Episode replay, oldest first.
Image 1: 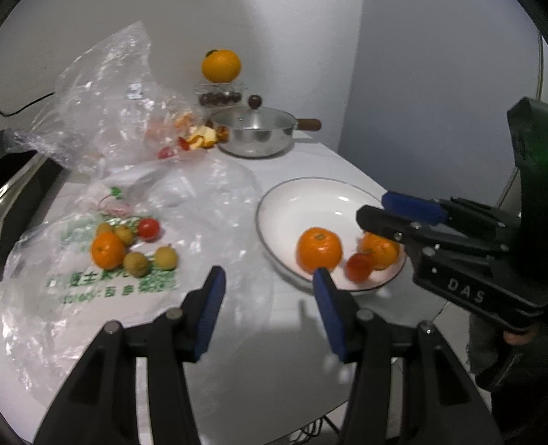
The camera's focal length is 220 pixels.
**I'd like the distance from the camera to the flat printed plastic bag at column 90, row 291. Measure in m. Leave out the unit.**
0.162

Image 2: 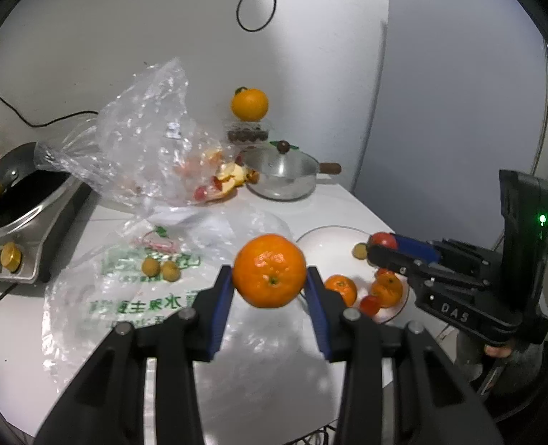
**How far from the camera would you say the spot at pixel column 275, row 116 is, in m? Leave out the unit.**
0.656

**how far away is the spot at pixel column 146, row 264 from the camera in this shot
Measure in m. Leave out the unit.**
0.254

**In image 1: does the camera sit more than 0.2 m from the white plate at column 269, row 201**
yes

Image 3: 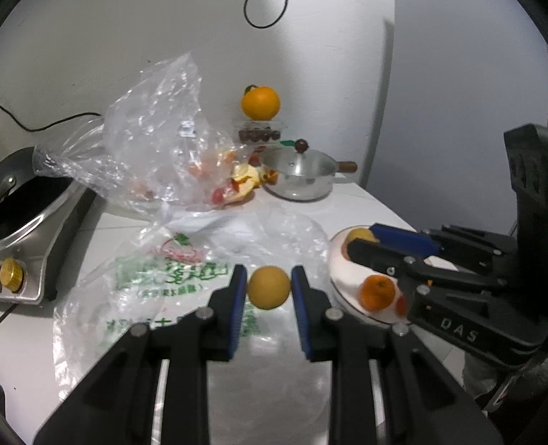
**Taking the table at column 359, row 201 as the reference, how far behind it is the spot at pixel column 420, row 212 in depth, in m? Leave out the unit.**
0.081

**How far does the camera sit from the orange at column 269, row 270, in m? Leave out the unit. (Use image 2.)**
0.103

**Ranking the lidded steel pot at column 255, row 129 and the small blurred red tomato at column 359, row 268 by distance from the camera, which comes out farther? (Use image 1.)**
lidded steel pot

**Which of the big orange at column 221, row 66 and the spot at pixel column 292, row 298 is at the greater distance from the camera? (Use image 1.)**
big orange at column 221, row 66

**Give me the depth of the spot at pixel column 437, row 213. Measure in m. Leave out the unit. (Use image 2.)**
0.484

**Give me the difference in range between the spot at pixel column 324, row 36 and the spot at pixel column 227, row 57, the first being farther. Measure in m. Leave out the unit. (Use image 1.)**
0.143

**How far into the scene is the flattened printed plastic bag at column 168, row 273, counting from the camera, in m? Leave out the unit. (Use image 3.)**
0.262

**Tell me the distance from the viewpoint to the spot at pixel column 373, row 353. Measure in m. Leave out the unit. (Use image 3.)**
0.065

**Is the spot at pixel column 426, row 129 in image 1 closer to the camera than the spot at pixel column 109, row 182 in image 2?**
no

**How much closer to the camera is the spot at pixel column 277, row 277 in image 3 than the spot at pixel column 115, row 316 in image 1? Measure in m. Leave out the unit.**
0.038

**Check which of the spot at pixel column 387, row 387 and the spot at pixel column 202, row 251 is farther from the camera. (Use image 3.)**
spot at pixel column 202, row 251

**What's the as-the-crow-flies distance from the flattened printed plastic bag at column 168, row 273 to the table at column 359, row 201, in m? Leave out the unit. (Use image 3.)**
0.401

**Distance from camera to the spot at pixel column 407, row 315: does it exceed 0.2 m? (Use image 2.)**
yes

